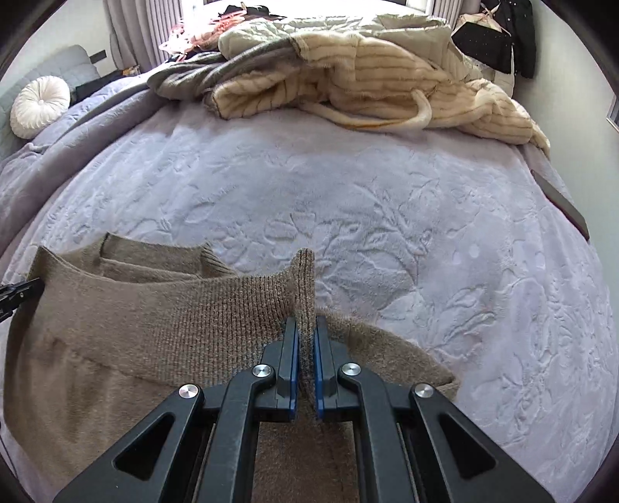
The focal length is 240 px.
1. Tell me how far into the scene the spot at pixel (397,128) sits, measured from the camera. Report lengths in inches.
9.1 inches
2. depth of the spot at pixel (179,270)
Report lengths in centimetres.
15.7 centimetres
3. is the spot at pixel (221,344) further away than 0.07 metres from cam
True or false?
true
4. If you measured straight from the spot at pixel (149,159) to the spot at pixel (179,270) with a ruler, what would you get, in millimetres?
207 millimetres
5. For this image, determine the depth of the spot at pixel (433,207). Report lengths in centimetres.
18.3 centimetres
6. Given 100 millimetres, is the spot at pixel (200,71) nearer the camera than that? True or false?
false
